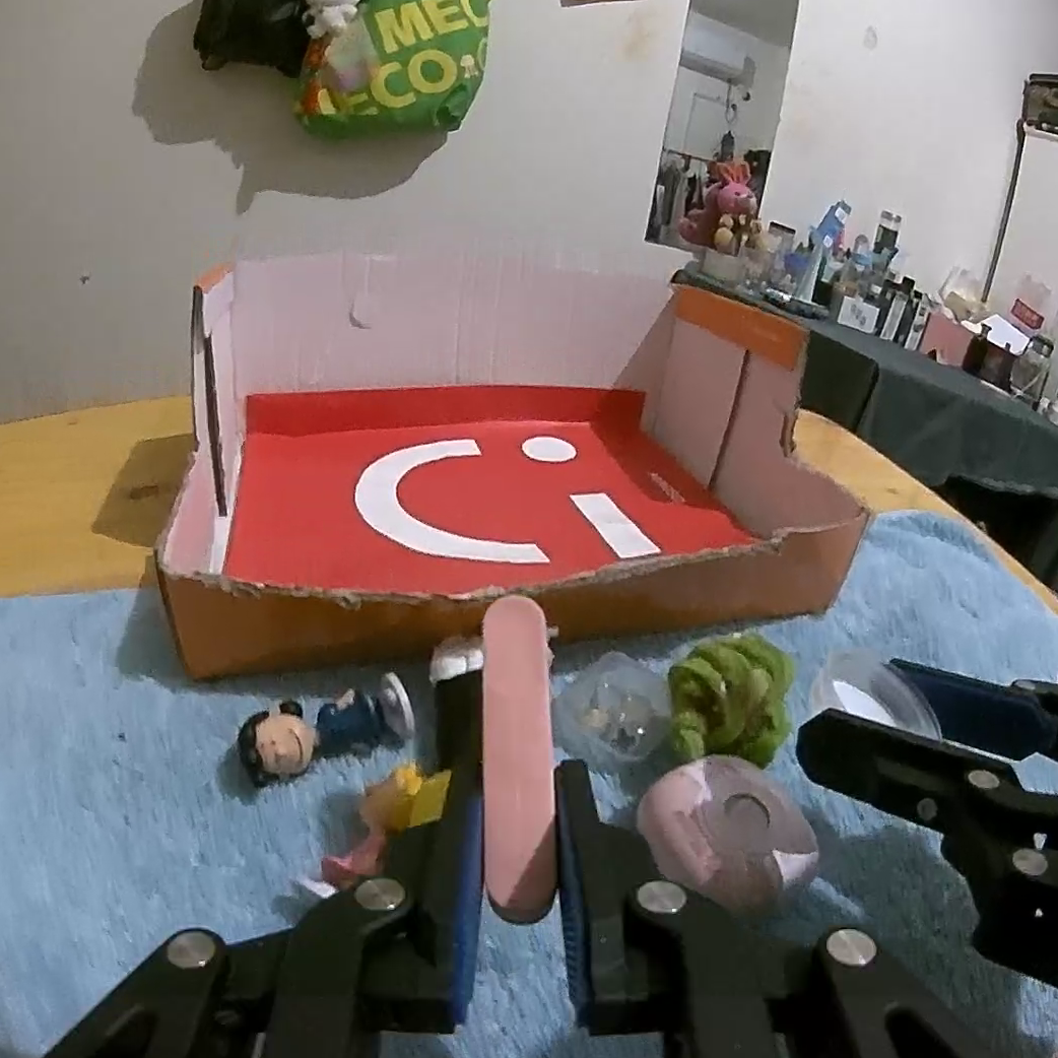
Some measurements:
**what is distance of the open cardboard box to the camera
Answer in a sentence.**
The open cardboard box sits about 0.187 meters away.

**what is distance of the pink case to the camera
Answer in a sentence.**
The pink case sits about 0.146 meters away.

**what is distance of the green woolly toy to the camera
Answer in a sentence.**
The green woolly toy sits about 0.172 meters away.

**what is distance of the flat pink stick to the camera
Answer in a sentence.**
The flat pink stick sits about 0.110 meters away.

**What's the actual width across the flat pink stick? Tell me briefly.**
Around 0.013 meters, I'd say.

